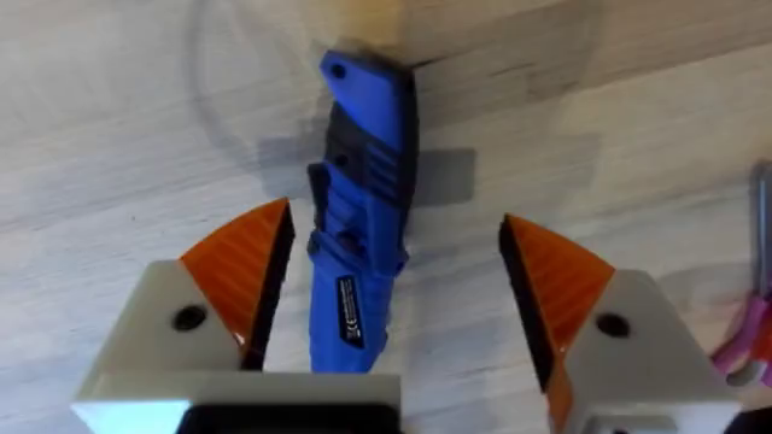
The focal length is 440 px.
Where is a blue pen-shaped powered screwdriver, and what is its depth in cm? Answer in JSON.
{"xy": [360, 229], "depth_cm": 22.5}
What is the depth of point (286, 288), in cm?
28.6
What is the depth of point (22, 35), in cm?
20.7
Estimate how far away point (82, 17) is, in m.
0.206
